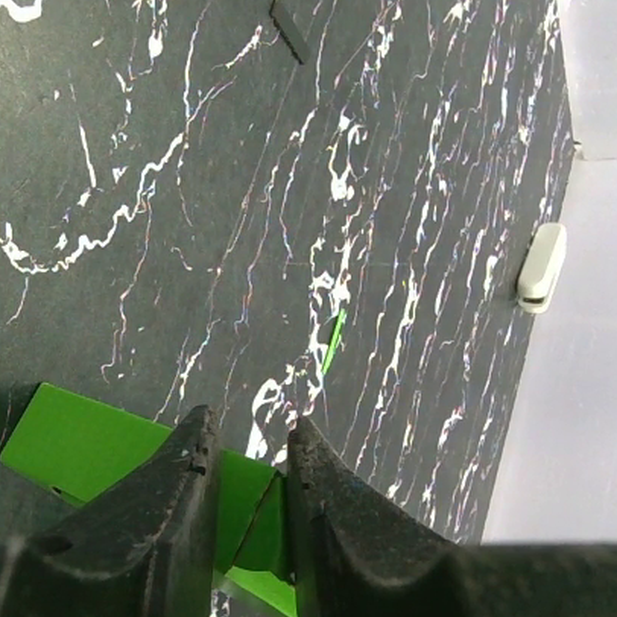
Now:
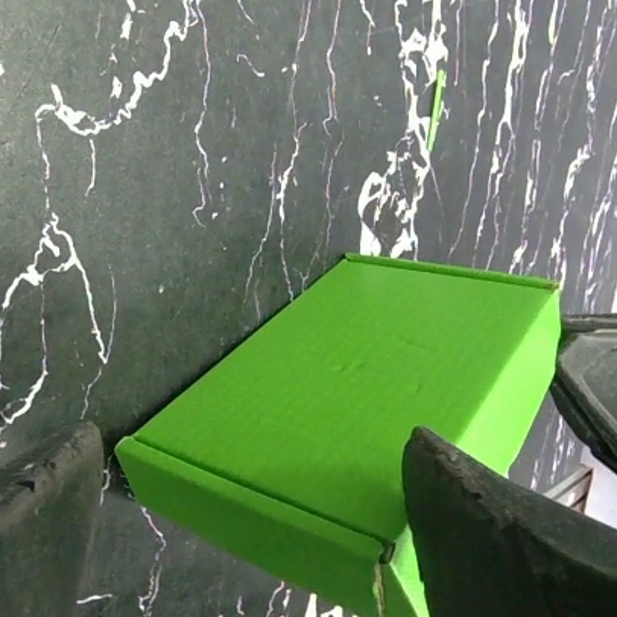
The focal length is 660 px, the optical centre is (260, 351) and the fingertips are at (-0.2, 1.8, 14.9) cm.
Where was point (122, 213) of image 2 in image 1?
[36, 349]
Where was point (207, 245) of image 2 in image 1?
[107, 401]
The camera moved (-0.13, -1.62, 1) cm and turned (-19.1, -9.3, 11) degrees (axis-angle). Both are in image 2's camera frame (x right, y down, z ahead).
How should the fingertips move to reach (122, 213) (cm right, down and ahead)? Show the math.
In image 1: (36, 349)
Lens distortion: small
Corrected for the turn = (36, 349) rotated by (19.1, 9.3, -11) degrees = (125, 160)
Disparity in y = 160 − 213 = -53 px
Pixels from centre = 160 − 351 = -191 px
Depth = (focal length × move down − pixels from centre × move ahead) / disparity = (660 × (-1.62) − (-191) × 1) / (-53) = (-1069.2 − (-191)) / (-53) = -878.2 / (-53) = 16.6 cm
Right of the camera = (x − centre x) × depth / focal length = (122 − 260) × 16.6 / 660 = -3.5 cm
Down from the camera = (y − centre y) × depth / focal length = (213 − 351) × 16.6 / 660 = -3.5 cm
Offset = (right, down, depth) − fingertips = (-3.5, -3.5, 16.6) − (-0.2, 1.8, 14.9) = (-3.3, -5.3, 1.7) cm
If I closed now, would that point be between the fingertips? no
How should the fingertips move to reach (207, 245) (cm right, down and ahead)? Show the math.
In image 1: (107, 401)
Lens distortion: small
Corrected for the turn = (107, 401) rotated by (19.1, 9.3, -11) degrees = (206, 198)
Disparity in y = 198 − 245 = -47 px
Pixels from centre = 198 − 351 = -153 px
Depth = (focal length × move down − pixels from centre × move ahead) / disparity = (660 × (-1.62) − (-153) × 1) / (-47) = (-1069.2 − (-153)) / (-47) = -916.2 / (-47) = 19.5 cm
Right of the camera = (x − centre x) × depth / focal length = (207 − 260) × 19.5 / 660 = -1.6 cm
Down from the camera = (y − centre y) × depth / focal length = (245 − 351) × 19.5 / 660 = -3.1 cm
Offset = (right, down, depth) − fingertips = (-1.6, -3.1, 19.5) − (-0.2, 1.8, 14.9) = (-1.4, -4.9, 4.6) cm
If I closed now, would that point be between the fingertips? no
